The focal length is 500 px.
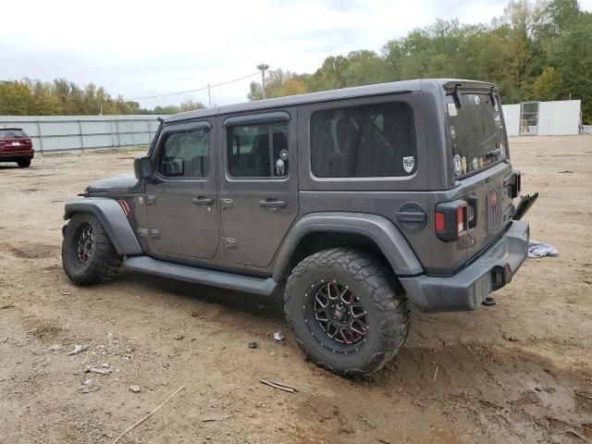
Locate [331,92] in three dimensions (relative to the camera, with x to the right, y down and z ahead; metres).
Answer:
(0.25, -0.90, 3.45)

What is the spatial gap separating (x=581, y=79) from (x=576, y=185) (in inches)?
2074

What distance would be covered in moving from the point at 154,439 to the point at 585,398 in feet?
8.53

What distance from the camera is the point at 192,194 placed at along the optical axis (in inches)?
171

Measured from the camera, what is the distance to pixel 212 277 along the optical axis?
423cm

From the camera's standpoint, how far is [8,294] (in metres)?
5.18

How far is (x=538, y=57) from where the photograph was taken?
199ft

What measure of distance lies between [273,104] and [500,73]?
218 ft

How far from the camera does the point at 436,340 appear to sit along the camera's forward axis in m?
3.90

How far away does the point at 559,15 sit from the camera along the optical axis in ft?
216

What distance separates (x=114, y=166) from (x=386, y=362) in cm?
1961

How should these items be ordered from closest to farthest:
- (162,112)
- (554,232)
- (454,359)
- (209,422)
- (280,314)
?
(209,422)
(454,359)
(280,314)
(554,232)
(162,112)

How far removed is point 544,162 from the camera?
16.7 m

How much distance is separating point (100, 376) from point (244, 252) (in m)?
1.38

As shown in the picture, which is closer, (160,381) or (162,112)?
(160,381)

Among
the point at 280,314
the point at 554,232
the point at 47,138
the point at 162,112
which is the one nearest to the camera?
the point at 280,314

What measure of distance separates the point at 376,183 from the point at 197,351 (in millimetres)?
1884

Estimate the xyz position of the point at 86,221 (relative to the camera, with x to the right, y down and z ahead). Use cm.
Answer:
(-222, 0, 527)

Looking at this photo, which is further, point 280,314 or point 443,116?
point 280,314

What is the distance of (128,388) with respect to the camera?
330cm

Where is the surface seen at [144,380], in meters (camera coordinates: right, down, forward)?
(-1.04, 1.09, 3.40)

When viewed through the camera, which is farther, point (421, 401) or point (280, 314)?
point (280, 314)

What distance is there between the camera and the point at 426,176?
300 cm
